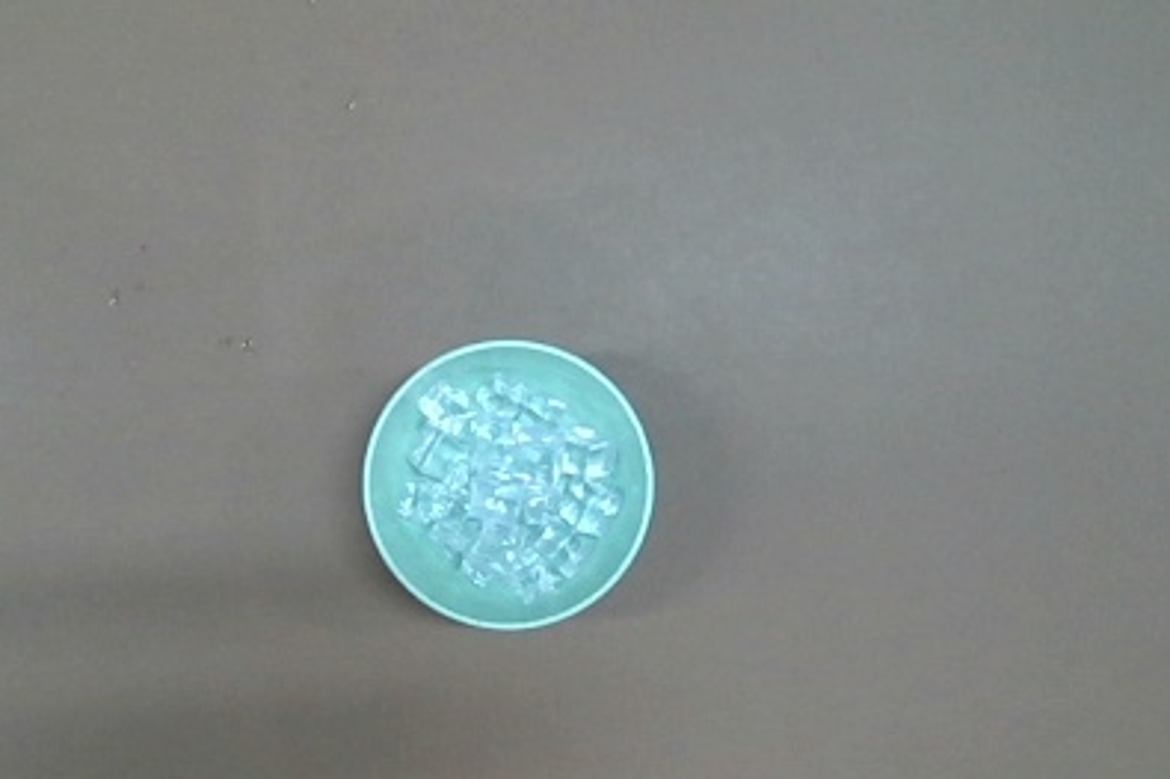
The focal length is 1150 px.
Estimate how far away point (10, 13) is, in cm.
56.4
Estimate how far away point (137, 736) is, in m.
0.60
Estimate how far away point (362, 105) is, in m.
0.56
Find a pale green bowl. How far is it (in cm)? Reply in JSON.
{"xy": [425, 570], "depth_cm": 55.1}
